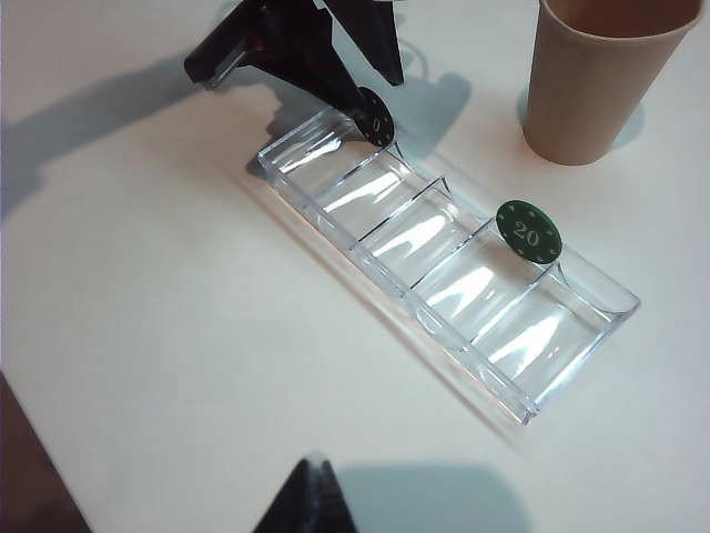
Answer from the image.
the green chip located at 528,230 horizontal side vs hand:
right
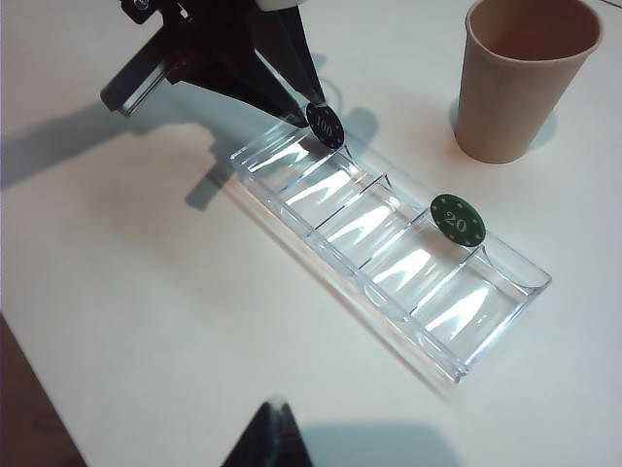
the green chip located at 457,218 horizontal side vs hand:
right
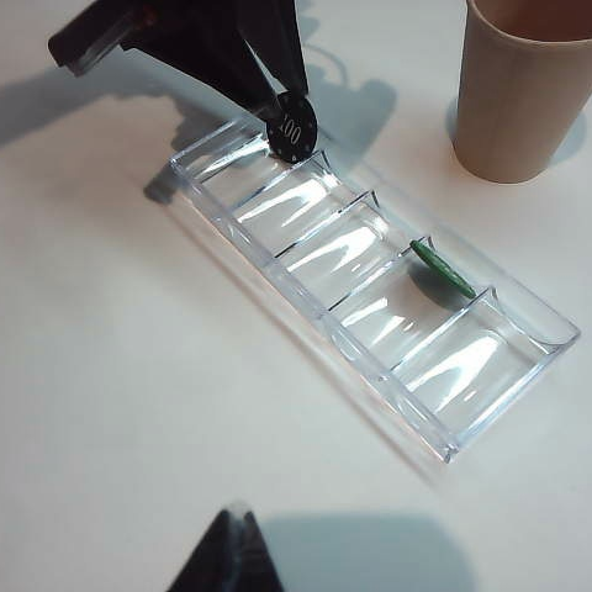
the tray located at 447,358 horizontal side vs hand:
right
